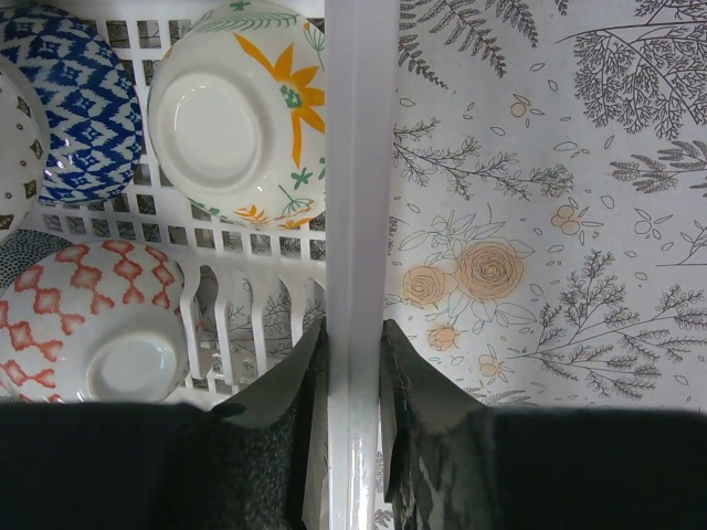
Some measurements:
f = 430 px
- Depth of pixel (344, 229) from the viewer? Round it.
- 0.12 m
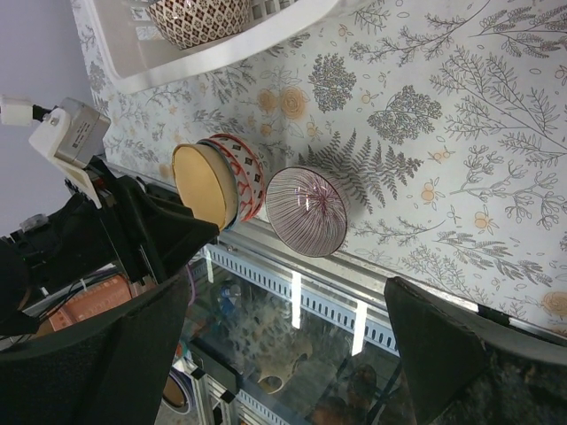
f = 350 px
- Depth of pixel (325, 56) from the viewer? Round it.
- 0.38 m
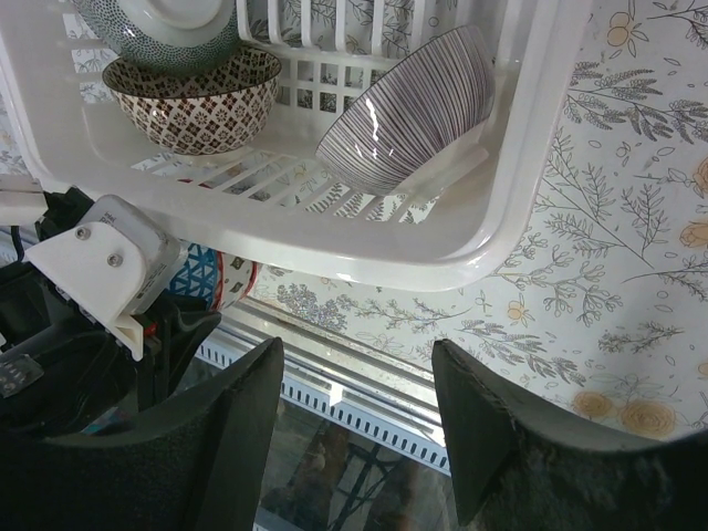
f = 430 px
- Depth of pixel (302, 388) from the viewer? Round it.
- 0.51 m
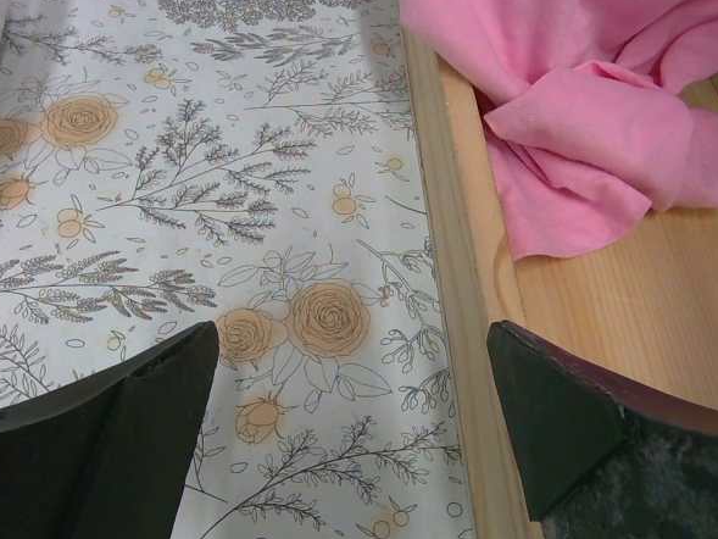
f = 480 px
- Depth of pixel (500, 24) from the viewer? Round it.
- 0.24 m
